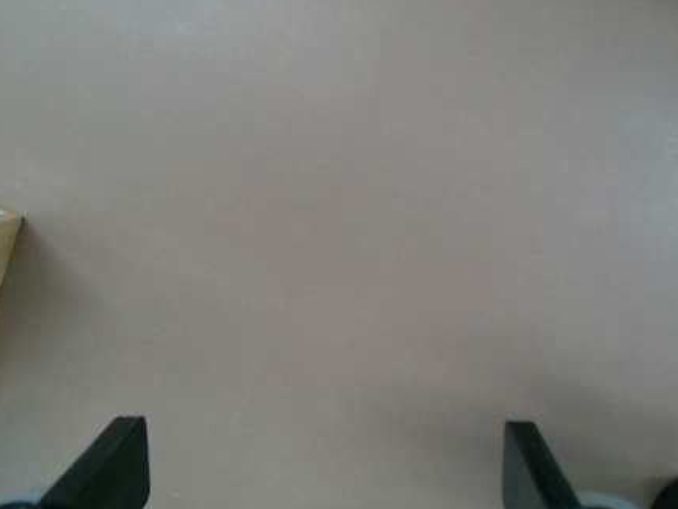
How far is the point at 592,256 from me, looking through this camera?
581 mm.
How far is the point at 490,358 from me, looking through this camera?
607 mm.
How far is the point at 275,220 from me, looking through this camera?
592 mm.
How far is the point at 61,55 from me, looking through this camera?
571 mm.
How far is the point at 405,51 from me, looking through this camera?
553 mm.
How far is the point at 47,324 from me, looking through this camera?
625 mm.
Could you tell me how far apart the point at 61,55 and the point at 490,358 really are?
506 mm.
